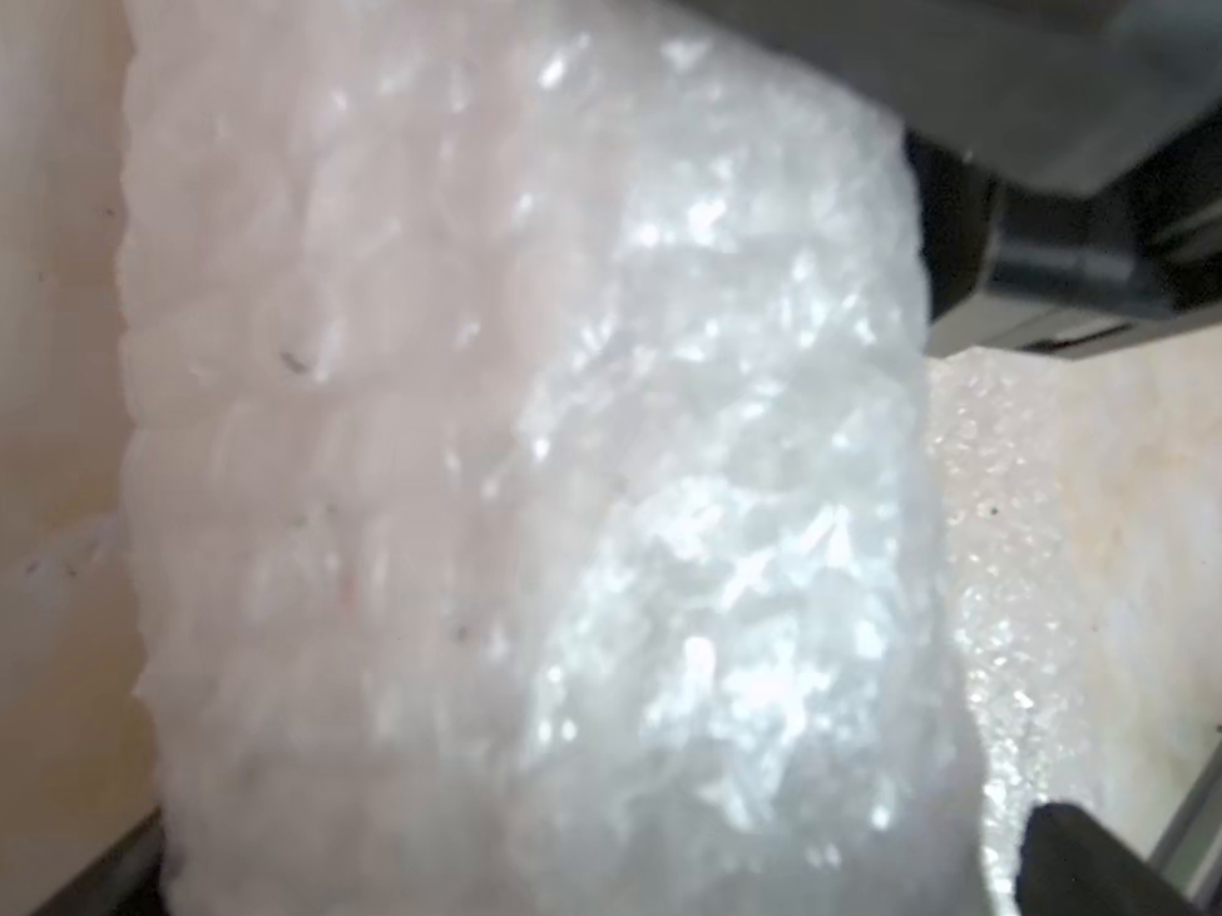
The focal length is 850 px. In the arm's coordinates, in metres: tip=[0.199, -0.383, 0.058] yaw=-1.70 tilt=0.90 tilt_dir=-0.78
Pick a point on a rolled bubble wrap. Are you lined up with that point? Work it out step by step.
Rolled bubble wrap: pixel (517, 478)
Where the gripper would land if lowered vertically: (438, 774)
Gap right in the image ≈ -0.031 m (measured in the arm's xy plane; from this camera angle, the point appears right of the landing spot)
Gap up in the image ≈ 0.035 m
Image right, in the arm's axes = (cos(yaw), sin(yaw)) = (cos(-1.70), sin(-1.70)) = (-0.129, -0.992)
Image up, in the arm's axes = (-sin(yaw), cos(yaw)) = (0.992, -0.129)
Move = gap right * image right + gap up * image up = -0.031 * (-0.129, -0.992) + 0.035 * (0.992, -0.129) = (0.039, 0.026) m
Goal = tip + move = (0.199, -0.383) + (0.039, 0.026) = (0.238, -0.357) m
Length of the move = sqrt(0.039^2 + 0.026^2) = 0.047 m
Lined up (within 0.02 m)? 0.047 >= 0.02, so no
